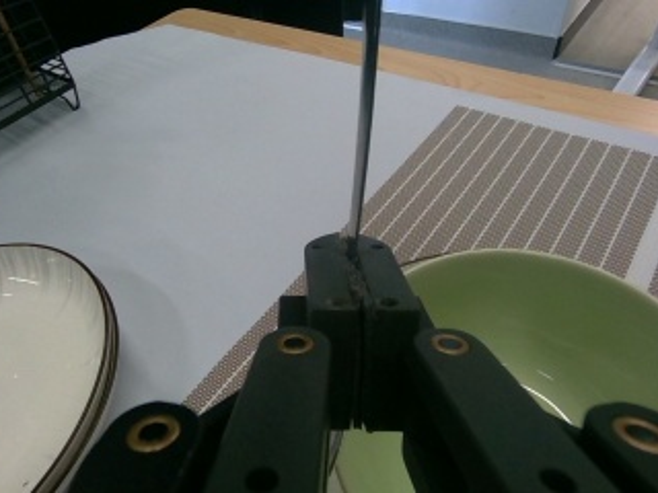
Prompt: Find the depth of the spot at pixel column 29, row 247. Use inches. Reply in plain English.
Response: The range from the camera to the spot at pixel column 29, row 247 is 10.0 in.

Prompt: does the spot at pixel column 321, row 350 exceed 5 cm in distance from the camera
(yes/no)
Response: Yes

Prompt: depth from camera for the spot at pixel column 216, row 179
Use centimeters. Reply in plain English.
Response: The depth of the spot at pixel column 216, row 179 is 34.0 cm.

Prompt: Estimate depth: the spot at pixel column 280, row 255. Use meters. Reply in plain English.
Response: The spot at pixel column 280, row 255 lies at roughly 0.283 m from the camera.

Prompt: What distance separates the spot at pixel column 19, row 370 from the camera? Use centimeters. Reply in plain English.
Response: The spot at pixel column 19, row 370 sits 23.2 cm from the camera.

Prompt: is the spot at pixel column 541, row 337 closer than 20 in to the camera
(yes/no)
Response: Yes

